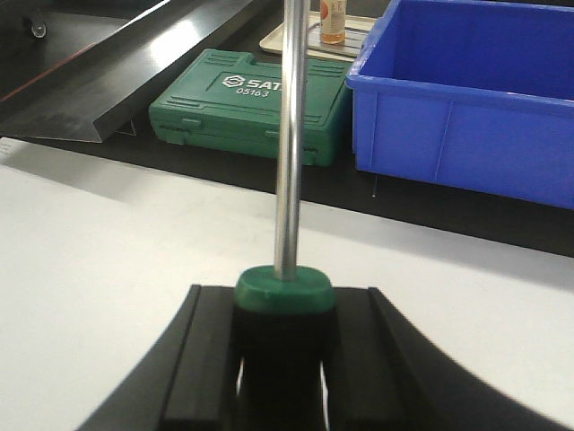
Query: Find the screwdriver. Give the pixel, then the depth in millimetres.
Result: column 289, row 135, 111 mm
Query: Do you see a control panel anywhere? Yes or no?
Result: No.
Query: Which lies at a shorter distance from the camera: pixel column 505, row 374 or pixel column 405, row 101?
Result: Pixel column 505, row 374.
